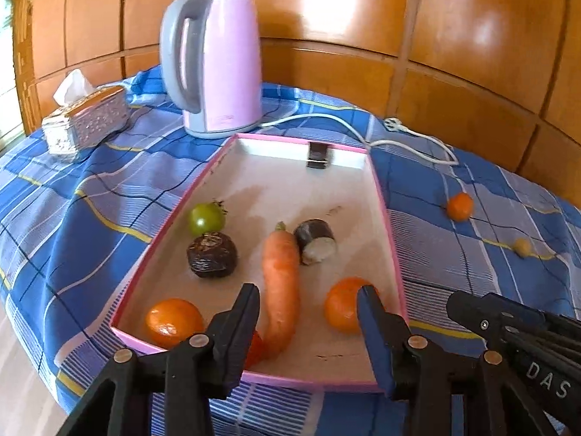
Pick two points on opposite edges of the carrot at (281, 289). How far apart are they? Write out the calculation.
Physical span ≈ 2.3 cm
Endpoints: (265, 289), (299, 289)
Span in pixels = 299 - 265 = 34 px
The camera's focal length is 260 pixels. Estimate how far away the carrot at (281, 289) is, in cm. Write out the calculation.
Distance from the camera = focal length · physical span / span in pixels = 260 · 2.3 / 34 = 17.6 cm
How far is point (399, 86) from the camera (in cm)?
48.7
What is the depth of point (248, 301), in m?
0.102
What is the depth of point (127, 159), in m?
0.336
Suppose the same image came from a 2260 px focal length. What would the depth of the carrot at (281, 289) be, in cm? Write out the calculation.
Distance from the camera = focal length · physical span / span in pixels = 2260 · 2.3 / 34 = 152.9 cm
